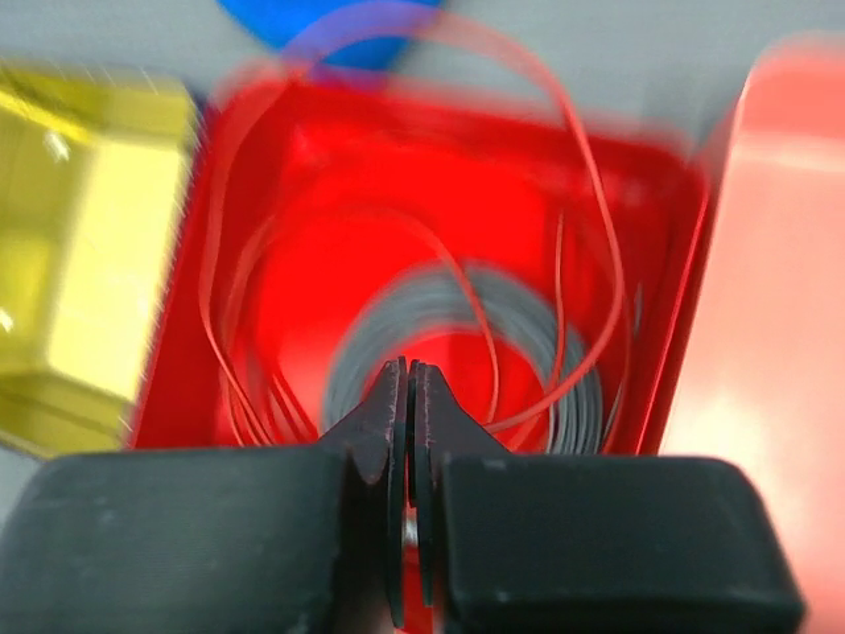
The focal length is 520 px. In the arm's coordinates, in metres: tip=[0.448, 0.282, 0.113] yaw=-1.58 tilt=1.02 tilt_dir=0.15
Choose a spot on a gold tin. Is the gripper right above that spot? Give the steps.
Gold tin: pixel (95, 144)
Where the gripper would land: (466, 380)
Gap right in the image ≈ -0.207 m
Gap up in the image ≈ 0.130 m
Image right, in the arm's axes = (cos(yaw), sin(yaw)) = (cos(-1.58), sin(-1.58)) = (-0.009, -1.000)
Image up, in the arm's axes = (-sin(yaw), cos(yaw)) = (1.000, -0.009)
Move = gap right × image right + gap up × image up = -0.207 × (-0.009, -1.000) + 0.130 × (1.000, -0.009) = (0.132, 0.206) m
Target = tip + move = (0.448, 0.282) + (0.132, 0.206) = (0.580, 0.488) m
Length of the move = √(0.132² + 0.206²) = 0.245 m
Lined up (within 0.02 m)? 0.245 ≥ 0.02, so no
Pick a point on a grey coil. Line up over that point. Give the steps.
Grey coil: pixel (424, 300)
Where the gripper would land: (466, 380)
Gap right in the image ≈ -0.017 m
Gap up in the image ≈ 0.035 m
Image right, in the arm's axes = (cos(yaw), sin(yaw)) = (cos(-1.58), sin(-1.58)) = (-0.009, -1.000)
Image up, in the arm's axes = (-sin(yaw), cos(yaw)) = (1.000, -0.009)
Move = gap right × image right + gap up × image up = -0.017 × (-0.009, -1.000) + 0.035 × (1.000, -0.009) = (0.035, 0.017) m
Target = tip + move = (0.448, 0.282) + (0.035, 0.017) = (0.483, 0.299) m
Length of the move = √(0.035² + 0.017²) = 0.039 m
Lined up before moving (within 0.02 m)? 0.039 ≥ 0.02, so no
